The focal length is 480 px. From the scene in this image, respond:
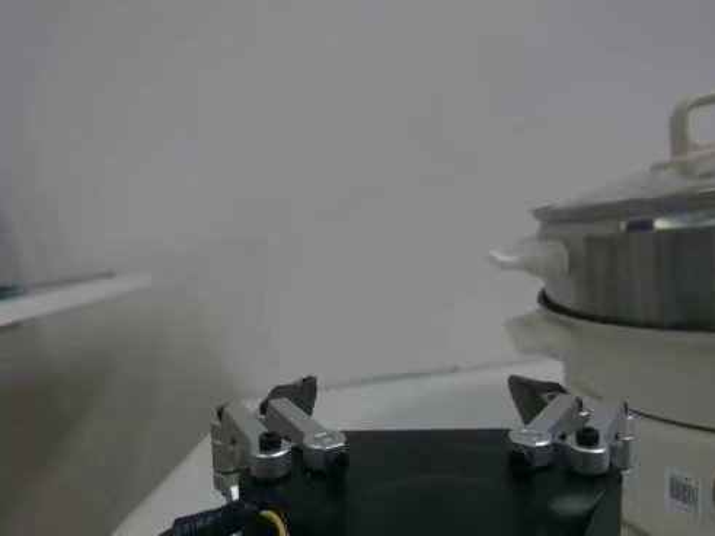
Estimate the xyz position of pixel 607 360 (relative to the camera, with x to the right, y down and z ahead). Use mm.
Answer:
(155, 57, 287)

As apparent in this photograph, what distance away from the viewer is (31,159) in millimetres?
736

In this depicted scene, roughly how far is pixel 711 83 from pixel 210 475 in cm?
77.7

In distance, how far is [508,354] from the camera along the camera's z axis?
678 millimetres

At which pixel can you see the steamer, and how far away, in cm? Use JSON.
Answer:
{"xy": [705, 268], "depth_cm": 22.9}

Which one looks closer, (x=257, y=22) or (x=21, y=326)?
(x=257, y=22)

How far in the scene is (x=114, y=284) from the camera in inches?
22.28

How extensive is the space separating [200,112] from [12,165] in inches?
11.82

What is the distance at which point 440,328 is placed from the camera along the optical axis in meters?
0.687

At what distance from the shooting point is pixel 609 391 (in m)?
0.293

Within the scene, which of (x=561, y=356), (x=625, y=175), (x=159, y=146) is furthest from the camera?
(x=159, y=146)

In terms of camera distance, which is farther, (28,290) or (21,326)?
(21,326)

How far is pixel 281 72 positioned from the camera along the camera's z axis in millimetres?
677

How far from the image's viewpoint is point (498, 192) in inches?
25.89

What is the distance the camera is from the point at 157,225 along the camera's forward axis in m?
0.723

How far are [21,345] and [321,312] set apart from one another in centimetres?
47.9

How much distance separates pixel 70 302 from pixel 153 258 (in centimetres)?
25.6

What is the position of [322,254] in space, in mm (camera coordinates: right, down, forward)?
(-49, -20, 697)
